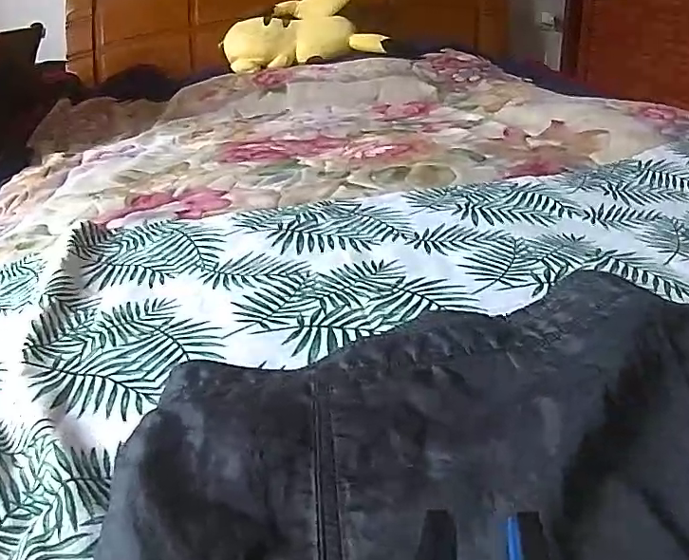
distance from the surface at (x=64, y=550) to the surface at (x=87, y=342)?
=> About 24 centimetres
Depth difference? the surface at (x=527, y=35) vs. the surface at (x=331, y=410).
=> About 172 centimetres
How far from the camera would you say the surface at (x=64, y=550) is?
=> About 25 centimetres
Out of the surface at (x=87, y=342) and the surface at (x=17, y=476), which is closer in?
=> The surface at (x=17, y=476)
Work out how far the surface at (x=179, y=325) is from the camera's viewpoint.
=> About 48 centimetres
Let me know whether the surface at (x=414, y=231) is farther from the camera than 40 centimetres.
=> Yep
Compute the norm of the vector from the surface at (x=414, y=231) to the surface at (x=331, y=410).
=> About 36 centimetres
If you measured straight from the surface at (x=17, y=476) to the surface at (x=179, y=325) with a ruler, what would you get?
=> About 19 centimetres
